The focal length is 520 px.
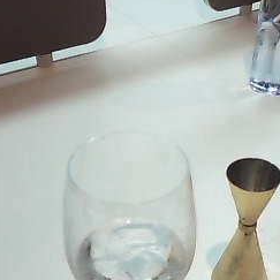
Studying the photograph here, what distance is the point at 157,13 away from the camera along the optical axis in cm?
98.9

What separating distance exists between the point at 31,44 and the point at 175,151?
523mm

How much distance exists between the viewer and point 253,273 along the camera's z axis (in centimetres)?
43.2

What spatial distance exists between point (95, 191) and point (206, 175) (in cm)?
30.3

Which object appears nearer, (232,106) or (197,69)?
(232,106)

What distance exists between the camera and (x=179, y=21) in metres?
0.961

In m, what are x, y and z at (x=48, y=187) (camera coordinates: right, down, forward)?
(-0.098, 0.052, 0.581)

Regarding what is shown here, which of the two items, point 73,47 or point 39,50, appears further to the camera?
point 73,47

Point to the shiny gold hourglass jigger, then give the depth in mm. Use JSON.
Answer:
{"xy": [246, 228], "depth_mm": 419}

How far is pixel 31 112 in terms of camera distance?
2.316ft

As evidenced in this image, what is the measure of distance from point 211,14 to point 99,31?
26.4cm

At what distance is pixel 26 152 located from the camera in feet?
2.076

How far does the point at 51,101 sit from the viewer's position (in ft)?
2.389

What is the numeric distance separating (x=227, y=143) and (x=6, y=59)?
32.7 cm

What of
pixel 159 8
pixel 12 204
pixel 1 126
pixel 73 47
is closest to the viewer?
pixel 12 204

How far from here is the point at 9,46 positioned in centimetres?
75.0

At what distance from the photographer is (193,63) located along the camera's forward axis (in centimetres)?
82.7

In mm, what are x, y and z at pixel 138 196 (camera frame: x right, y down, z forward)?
(-1, 35, 322)
